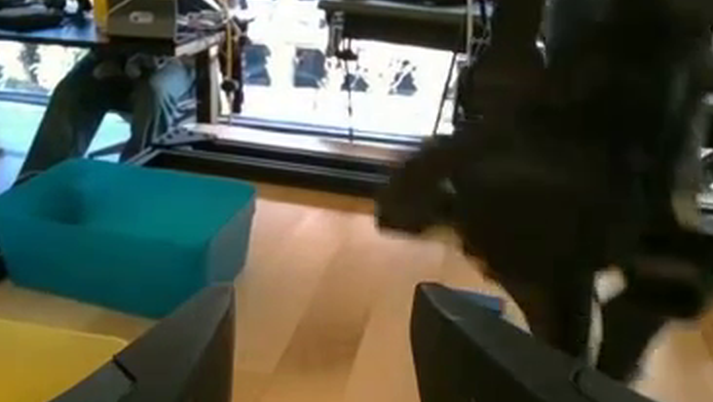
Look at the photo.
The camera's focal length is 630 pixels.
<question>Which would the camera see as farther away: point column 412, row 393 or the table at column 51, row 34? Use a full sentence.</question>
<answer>Looking at point column 412, row 393 and the table at column 51, row 34, the one further back is the table at column 51, row 34.</answer>
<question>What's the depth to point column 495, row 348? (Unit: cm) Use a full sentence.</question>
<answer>The z-distance from the camera to point column 495, row 348 is 8.1 centimeters.</answer>
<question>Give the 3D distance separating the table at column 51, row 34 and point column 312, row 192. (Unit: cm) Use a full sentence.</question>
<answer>The distance of the table at column 51, row 34 from point column 312, row 192 is about 183.6 centimeters.</answer>
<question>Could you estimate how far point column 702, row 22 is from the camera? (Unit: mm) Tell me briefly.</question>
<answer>The depth of point column 702, row 22 is 162 millimeters.</answer>
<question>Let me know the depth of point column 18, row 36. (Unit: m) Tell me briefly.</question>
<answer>Point column 18, row 36 sits 2.068 meters from the camera.</answer>
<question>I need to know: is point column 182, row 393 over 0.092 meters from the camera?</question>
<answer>no</answer>
